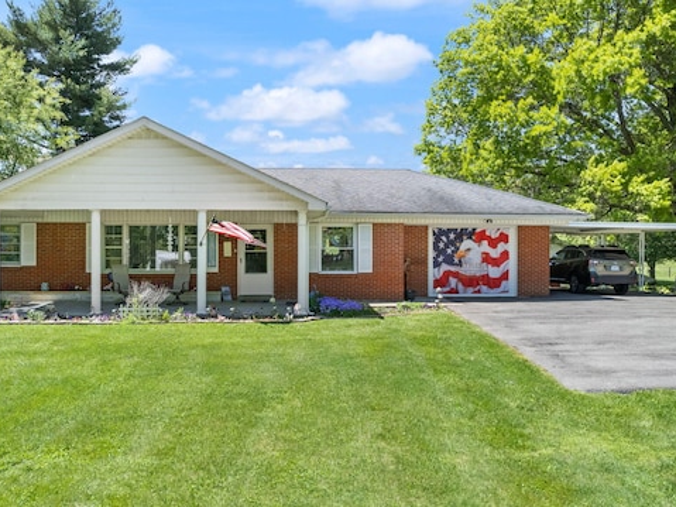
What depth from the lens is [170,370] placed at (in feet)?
28.6

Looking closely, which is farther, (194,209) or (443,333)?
(194,209)

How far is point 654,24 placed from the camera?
21.6 m

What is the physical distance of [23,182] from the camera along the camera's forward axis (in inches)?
526

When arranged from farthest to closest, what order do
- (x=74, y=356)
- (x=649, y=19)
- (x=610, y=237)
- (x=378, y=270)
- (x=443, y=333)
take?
(x=610, y=237)
(x=649, y=19)
(x=378, y=270)
(x=443, y=333)
(x=74, y=356)

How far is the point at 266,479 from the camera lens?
5276 mm

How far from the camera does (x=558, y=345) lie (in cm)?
1045

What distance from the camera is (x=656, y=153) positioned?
894 inches

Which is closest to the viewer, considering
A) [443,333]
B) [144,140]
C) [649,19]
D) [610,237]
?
[443,333]

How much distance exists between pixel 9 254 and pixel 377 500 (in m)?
15.6

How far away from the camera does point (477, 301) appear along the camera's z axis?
16.9 meters

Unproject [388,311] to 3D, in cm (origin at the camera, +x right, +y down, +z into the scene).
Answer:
(125, 143, 1469)

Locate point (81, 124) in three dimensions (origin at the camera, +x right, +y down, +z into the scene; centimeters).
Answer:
(-1486, -742, 3388)

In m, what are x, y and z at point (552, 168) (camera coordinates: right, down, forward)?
(9.19, -3.63, 25.74)

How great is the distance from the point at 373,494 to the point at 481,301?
12451 mm

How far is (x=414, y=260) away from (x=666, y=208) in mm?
10880

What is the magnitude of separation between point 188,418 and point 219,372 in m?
1.96

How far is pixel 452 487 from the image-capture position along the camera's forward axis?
205 inches

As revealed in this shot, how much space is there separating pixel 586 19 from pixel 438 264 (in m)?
14.1

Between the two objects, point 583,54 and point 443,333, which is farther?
point 583,54

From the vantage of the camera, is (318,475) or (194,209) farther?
(194,209)

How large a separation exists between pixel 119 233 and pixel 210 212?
353 cm

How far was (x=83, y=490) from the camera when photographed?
496 cm
